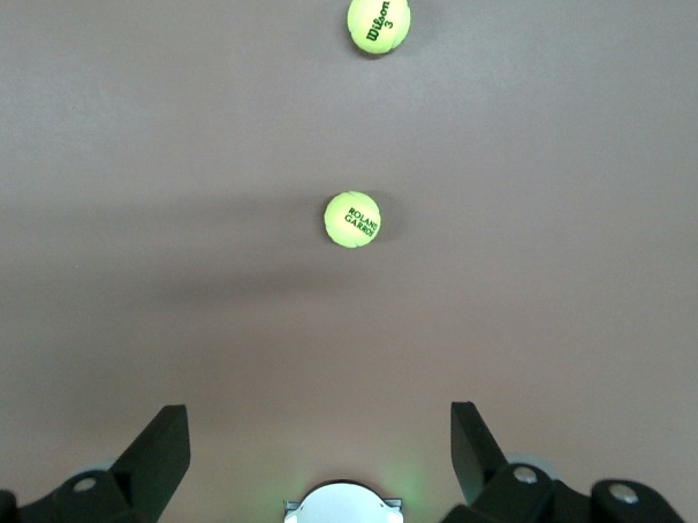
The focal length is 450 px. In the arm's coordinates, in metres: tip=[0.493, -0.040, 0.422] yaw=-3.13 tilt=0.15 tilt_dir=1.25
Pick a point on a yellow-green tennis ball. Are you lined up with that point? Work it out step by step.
Yellow-green tennis ball: at (353, 212)
Where the gripper would land: (352, 217)
Offset right in the image ≈ 0.001 m
Offset up in the image ≈ 0.006 m
Image right, in the arm's axes = (cos(yaw), sin(yaw)) = (cos(-3.13), sin(-3.13)) = (-1.000, -0.012)
Image up, in the arm's axes = (-sin(yaw), cos(yaw)) = (0.012, -1.000)
Move = offset right · image right + offset up · image up = 0.001 · (-1.000, -0.012) + 0.006 · (0.012, -1.000) = (-0.001, -0.006) m
Target = tip + move = (0.493, -0.040) + (-0.001, -0.006) = (0.492, -0.046) m
Distance to move = √((-0.001)² + (-0.006)²) = 0.006 m
Lined up (within 0.02 m)? 0.006 < 0.02, so yes
